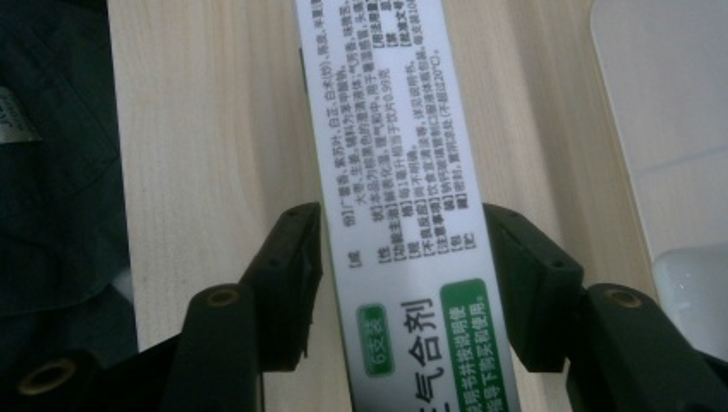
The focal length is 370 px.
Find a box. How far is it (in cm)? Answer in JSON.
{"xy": [387, 172], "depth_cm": 6.3}
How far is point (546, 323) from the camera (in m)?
0.070
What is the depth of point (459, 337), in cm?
6.1
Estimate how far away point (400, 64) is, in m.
0.065
